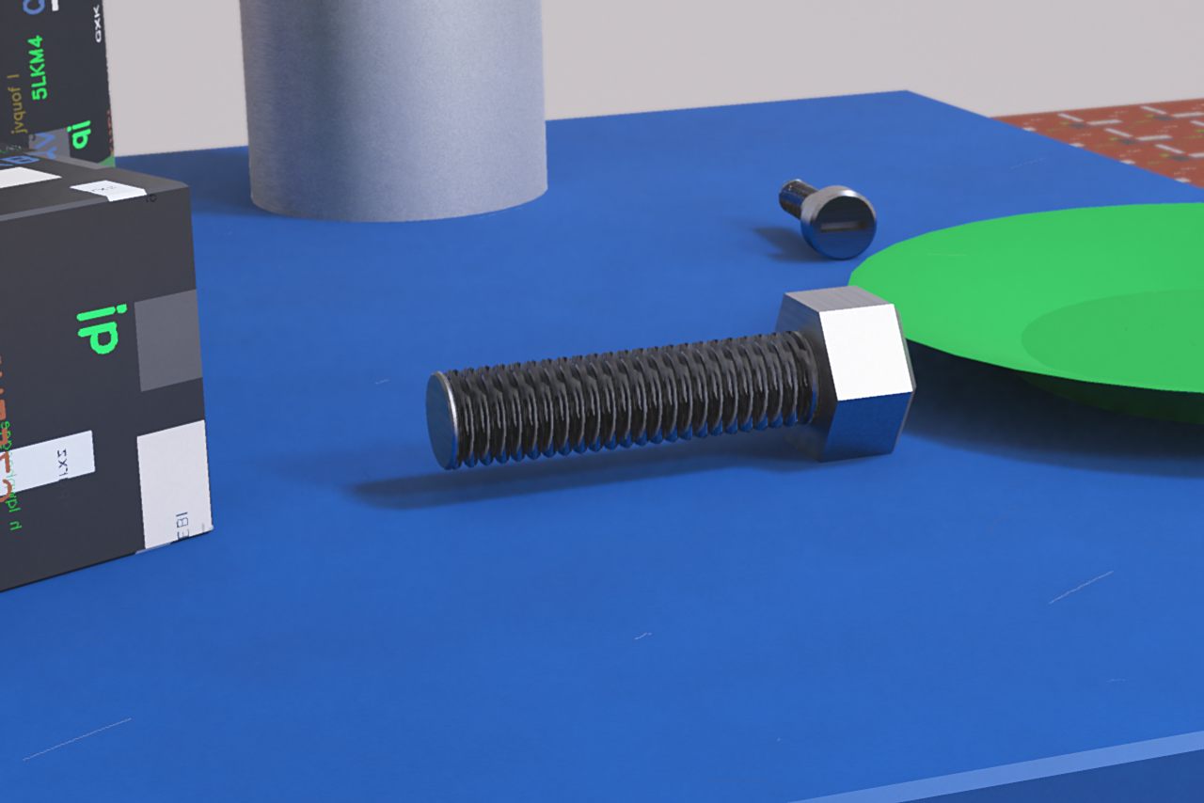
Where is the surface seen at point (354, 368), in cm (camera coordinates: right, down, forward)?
(-5.7, -0.8, 61.2)

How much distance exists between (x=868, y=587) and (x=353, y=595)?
0.090 meters

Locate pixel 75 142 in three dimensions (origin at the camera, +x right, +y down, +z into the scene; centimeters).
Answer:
(-12.7, -6.3, 63.9)

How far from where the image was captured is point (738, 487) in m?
0.518

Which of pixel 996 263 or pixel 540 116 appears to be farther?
pixel 540 116

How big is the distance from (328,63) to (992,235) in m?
0.209

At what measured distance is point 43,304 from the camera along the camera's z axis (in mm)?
464

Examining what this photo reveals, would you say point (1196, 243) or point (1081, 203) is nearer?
point (1196, 243)

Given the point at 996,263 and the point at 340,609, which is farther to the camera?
the point at 996,263

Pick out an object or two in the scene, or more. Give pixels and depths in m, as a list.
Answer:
- bolt (831, 218): 0.699 m

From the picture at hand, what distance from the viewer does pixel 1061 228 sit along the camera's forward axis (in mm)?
667

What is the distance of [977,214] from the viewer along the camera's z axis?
756mm

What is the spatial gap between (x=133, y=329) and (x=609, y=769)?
140mm

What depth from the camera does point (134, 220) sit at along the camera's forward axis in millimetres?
474

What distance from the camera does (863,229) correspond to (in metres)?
0.702

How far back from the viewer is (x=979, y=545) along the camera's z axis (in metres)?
0.481

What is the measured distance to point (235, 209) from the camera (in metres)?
0.790

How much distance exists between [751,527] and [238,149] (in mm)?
433
